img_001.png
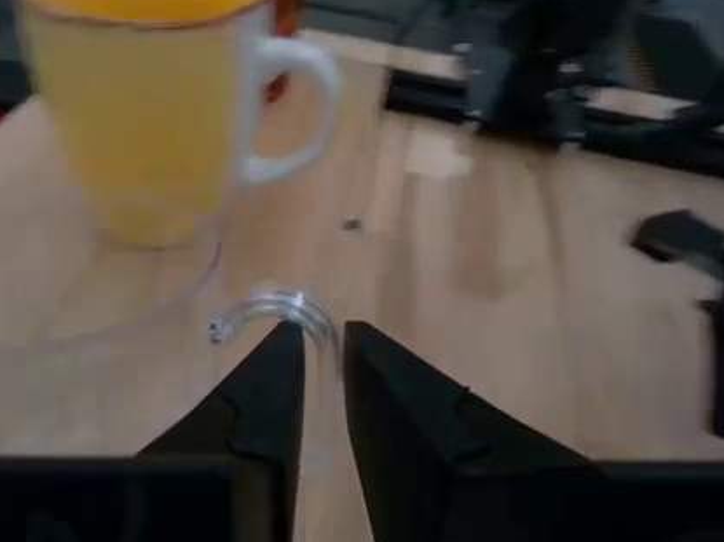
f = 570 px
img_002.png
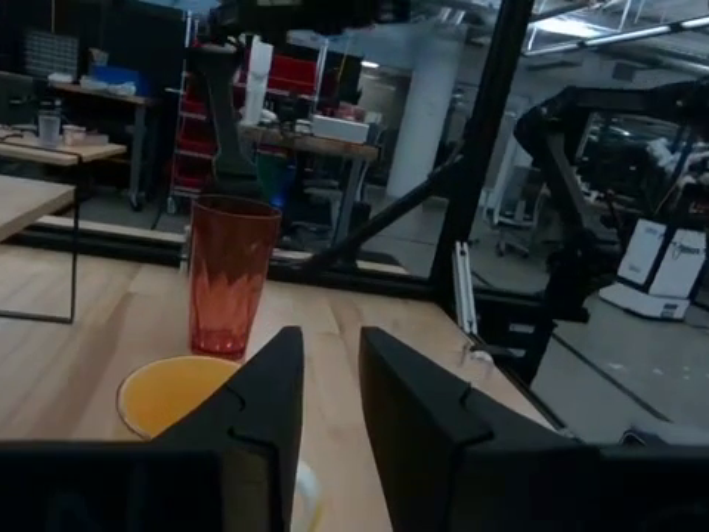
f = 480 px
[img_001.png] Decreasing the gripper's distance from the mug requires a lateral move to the left.
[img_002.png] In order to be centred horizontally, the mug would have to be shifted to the right.
